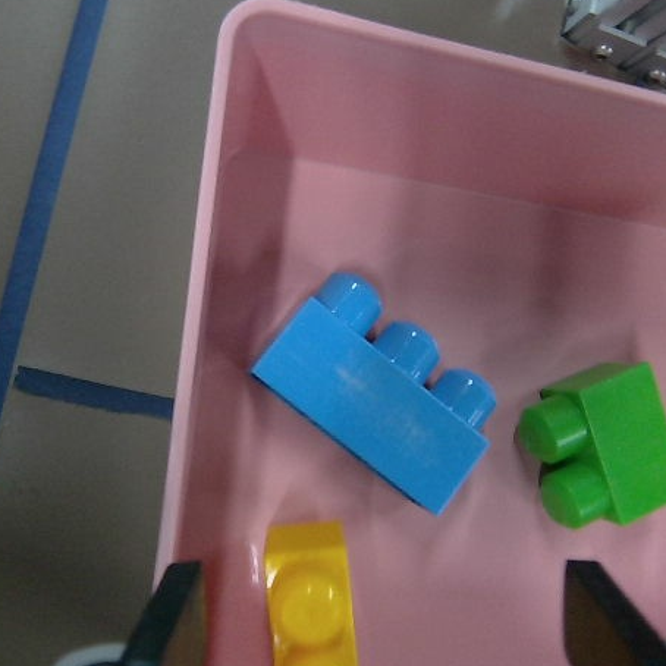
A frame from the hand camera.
1. Is the green brick at pixel (600, 436) located on the left relative to the gripper in this image?
(a) No (b) Yes
a
2. Relative to the TCP, is the yellow block at pixel (307, 553) off to the right?
(a) Yes (b) No
b
